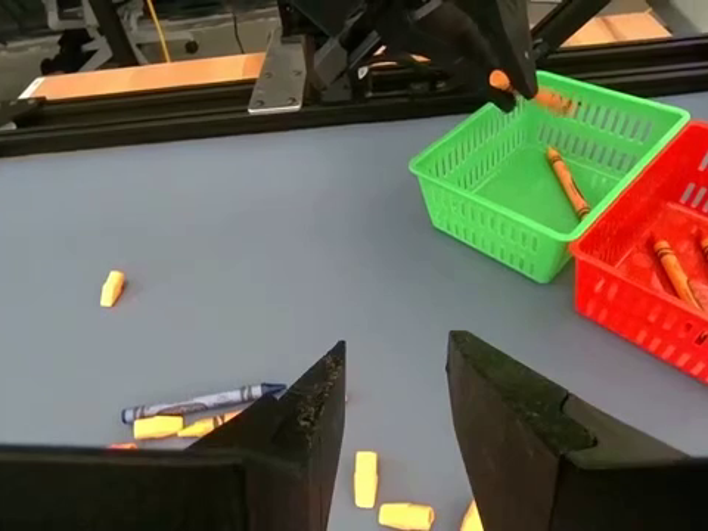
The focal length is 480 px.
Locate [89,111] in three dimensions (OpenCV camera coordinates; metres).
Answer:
(-0.278, -0.162, 0.493)

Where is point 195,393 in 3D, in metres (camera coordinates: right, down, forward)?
(-0.092, 0.074, 0.274)

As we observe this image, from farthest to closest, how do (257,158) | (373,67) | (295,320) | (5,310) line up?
1. (373,67)
2. (257,158)
3. (5,310)
4. (295,320)

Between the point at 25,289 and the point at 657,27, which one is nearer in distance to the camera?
the point at 25,289

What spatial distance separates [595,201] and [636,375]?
0.136 m

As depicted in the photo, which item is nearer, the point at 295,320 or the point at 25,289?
the point at 295,320

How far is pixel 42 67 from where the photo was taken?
2645 millimetres

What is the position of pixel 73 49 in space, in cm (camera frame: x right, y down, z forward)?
(-152.5, -117.2, 253.8)

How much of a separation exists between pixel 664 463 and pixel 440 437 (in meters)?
0.212

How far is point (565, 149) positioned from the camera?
373mm

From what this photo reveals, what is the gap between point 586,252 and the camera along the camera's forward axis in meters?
0.262

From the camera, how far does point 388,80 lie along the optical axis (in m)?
0.454

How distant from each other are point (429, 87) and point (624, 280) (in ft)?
0.898

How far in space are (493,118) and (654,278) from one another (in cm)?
15.0

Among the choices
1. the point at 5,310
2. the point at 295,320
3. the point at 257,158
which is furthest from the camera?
the point at 257,158

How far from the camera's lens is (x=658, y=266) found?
11.76 inches

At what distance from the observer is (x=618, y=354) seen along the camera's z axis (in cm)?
26.7

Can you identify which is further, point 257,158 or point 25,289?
point 257,158

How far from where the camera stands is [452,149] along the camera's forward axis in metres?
0.328

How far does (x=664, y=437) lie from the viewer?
23.5 cm

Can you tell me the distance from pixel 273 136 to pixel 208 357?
236 mm

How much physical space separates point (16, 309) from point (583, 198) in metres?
0.408

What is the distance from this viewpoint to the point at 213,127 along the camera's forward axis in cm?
45.0
